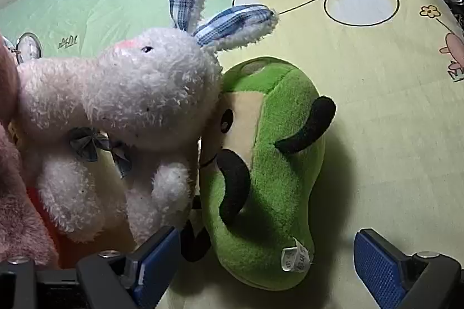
If the photo were rotated 90 degrees counterclockwise, would the white rabbit appear below or above the green toy?
=> below
Someone named the side of the white rabbit that the green toy is on and got it right. Which side did they name, left or right?
=> right
